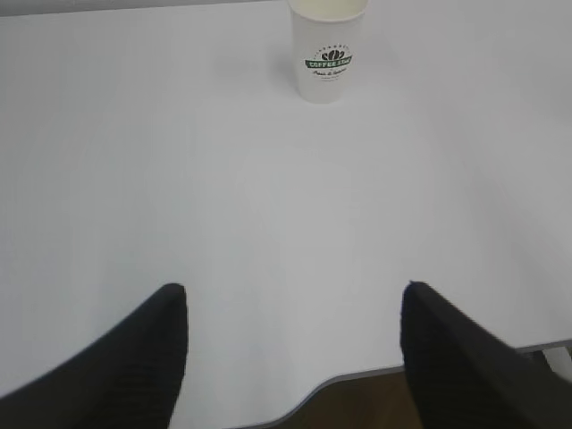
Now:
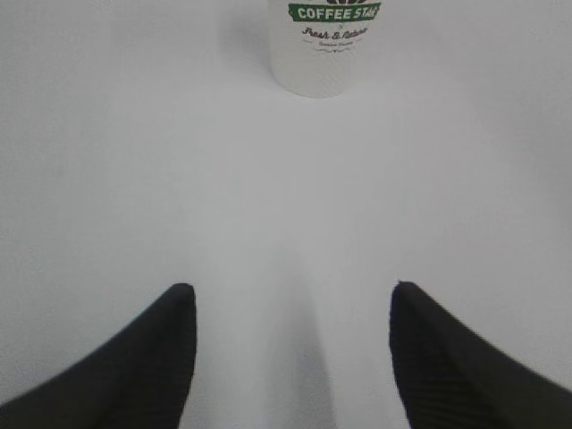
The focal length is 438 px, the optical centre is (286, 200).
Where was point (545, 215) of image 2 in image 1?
[435, 160]
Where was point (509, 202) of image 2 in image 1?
[418, 154]
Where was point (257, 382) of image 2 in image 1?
[295, 226]
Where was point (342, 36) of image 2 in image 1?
[333, 73]
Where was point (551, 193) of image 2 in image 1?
[442, 149]
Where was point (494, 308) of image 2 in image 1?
[399, 199]
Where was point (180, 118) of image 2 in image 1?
[252, 119]
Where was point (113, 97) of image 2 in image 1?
[218, 110]
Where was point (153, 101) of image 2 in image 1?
[237, 110]
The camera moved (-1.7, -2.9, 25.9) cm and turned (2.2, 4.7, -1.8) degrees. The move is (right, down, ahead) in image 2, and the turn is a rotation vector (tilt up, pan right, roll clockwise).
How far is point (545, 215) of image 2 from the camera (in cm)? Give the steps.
In image 1: (435, 160)
Lens distortion: small
Corrected for the turn = (435, 160) rotated by (-2.2, -4.7, 1.8) degrees = (396, 182)
Shift in x = 396 - 545 = -149 px
Pixels from centre = 396 - 286 = 110 px
Depth = (focal length * move right - pixels from centre * move ahead) / shift = (438 * (-1.7) - 110 * 25.9) / (-149) = (-744.6 - 2849) / (-149) = -3593.6 / (-149) = 24.1 cm
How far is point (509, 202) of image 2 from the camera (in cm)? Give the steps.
In image 1: (418, 154)
Lens distortion: small
Corrected for the turn = (418, 154) rotated by (-2.2, -4.7, 1.8) degrees = (380, 175)
Shift in x = 380 - 509 = -129 px
Pixels from centre = 380 - 286 = 94 px
Depth = (focal length * move right - pixels from centre * move ahead) / shift = (438 * (-1.7) - 94 * 25.9) / (-129) = (-744.6 - 2434.6) / (-129) = -3179.2 / (-129) = 24.6 cm
